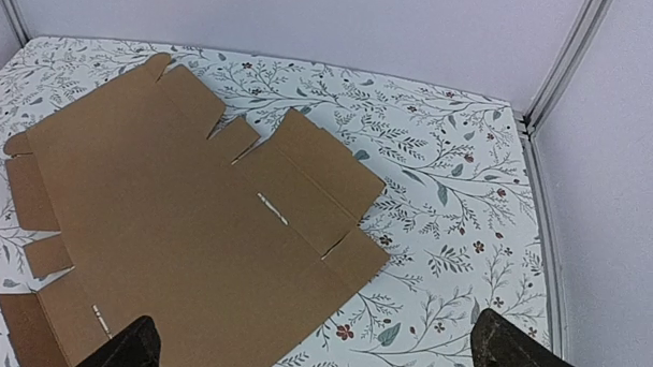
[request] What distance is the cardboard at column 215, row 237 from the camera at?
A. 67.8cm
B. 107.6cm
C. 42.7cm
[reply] C
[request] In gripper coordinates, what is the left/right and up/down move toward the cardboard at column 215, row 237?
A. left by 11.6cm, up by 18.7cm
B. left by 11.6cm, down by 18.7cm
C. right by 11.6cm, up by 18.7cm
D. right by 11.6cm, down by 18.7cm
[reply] B
